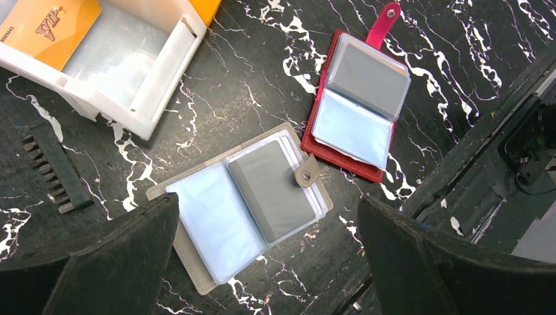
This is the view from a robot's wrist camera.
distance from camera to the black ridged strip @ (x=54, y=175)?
24.9 cm.
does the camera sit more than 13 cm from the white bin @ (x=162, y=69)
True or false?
True.
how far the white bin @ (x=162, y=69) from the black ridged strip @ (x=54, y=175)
12.7 cm.
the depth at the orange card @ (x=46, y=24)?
26.0 cm.
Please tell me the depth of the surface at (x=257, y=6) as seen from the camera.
33.9 cm.
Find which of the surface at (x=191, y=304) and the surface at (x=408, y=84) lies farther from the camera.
The surface at (x=408, y=84).
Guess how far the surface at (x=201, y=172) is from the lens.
27.2 cm.
